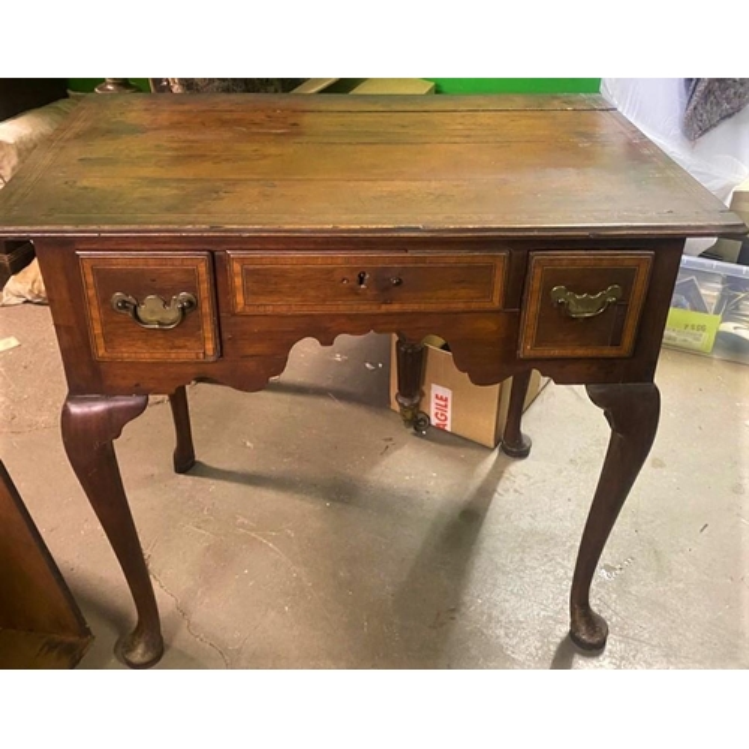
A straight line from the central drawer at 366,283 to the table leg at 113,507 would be 0.47m long.
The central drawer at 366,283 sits 1.47m from the camera.
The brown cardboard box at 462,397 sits 2.13m from the camera.
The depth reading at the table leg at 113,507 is 1.60m.
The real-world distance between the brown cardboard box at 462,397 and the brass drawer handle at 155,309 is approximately 0.81m.
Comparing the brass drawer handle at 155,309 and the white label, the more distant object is the white label.
